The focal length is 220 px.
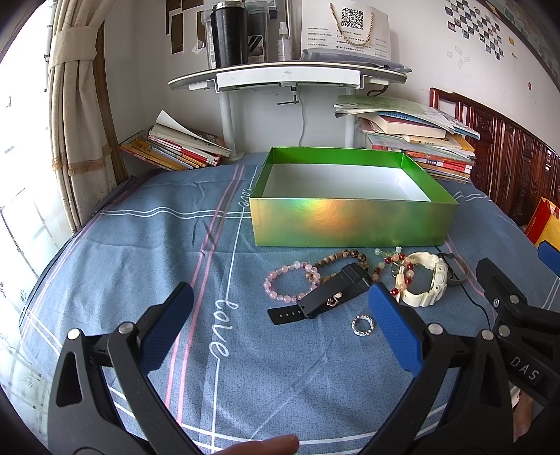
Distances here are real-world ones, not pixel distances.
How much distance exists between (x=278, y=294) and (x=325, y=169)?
0.931 feet

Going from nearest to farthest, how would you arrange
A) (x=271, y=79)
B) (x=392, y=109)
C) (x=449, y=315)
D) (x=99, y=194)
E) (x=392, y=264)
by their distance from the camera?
(x=449, y=315) < (x=392, y=264) < (x=271, y=79) < (x=392, y=109) < (x=99, y=194)

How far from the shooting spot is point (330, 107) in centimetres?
58.0

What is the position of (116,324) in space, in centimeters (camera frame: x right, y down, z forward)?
(-19.2, 12.0, 17.6)

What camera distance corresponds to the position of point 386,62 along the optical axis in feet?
0.98

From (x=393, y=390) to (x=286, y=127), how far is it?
67.1 centimetres

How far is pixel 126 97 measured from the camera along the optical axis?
1.501 feet

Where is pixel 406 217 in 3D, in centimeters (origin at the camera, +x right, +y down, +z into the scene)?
(15.7, -0.6, 23.3)

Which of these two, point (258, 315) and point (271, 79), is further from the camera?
point (271, 79)

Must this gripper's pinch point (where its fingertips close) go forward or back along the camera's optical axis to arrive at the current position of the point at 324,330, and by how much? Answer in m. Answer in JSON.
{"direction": "forward", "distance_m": 0.053}

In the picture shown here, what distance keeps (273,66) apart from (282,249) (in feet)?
0.96

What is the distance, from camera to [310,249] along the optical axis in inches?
10.93

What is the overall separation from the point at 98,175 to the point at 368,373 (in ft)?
2.04

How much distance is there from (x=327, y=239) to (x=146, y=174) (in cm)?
56.6

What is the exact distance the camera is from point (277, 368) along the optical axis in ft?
0.51

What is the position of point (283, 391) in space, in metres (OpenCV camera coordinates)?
(0.003, 0.137, 0.135)

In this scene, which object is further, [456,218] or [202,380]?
[456,218]

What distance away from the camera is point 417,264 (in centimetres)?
23.8

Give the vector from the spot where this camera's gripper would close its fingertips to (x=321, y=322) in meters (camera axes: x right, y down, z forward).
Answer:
(0.041, 0.063, 0.060)

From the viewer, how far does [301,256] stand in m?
0.27

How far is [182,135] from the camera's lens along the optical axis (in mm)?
473

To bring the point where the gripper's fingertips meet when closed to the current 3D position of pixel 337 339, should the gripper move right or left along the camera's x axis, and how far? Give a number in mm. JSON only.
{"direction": "right", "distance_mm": 54}

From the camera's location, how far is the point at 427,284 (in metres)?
0.21

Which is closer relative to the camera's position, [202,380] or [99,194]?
[202,380]

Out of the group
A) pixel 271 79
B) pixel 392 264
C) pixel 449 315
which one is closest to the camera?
pixel 449 315

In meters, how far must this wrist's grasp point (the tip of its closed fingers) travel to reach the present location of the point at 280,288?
0.11

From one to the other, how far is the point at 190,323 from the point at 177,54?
2.352 ft
